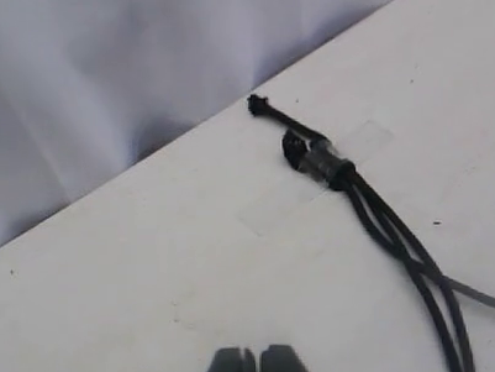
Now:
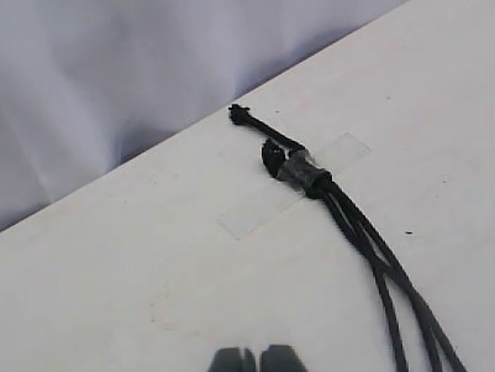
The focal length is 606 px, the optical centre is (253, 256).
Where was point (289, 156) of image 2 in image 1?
[310, 147]
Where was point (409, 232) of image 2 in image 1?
[437, 223]
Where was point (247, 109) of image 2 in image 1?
[266, 99]
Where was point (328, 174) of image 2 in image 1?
[352, 165]
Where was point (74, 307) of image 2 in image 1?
[96, 308]
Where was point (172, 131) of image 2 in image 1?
[190, 124]
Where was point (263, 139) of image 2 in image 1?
[283, 129]
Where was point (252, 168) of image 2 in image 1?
[273, 160]
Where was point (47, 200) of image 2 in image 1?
[67, 200]
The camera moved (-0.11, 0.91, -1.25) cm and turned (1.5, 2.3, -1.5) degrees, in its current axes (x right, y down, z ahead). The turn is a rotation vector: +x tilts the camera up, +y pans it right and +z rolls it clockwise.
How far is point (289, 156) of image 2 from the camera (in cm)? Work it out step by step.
In image 1: (310, 147)
Lens distortion: small
Without the rotation = (310, 147) rotated by (-1.5, -2.3, 1.5) degrees = (288, 165)
Parallax in y = 165 − 156 = 9 px, too small to triangulate
Estimated depth ≈ 51.1 cm
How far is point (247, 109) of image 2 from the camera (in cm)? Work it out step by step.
In image 1: (266, 99)
Lens distortion: small
Without the rotation = (266, 99) rotated by (-1.5, -2.3, 1.5) degrees = (246, 116)
Parallax in y = 116 − 109 = 7 px, too small to triangulate
Estimated depth ≈ 55.4 cm
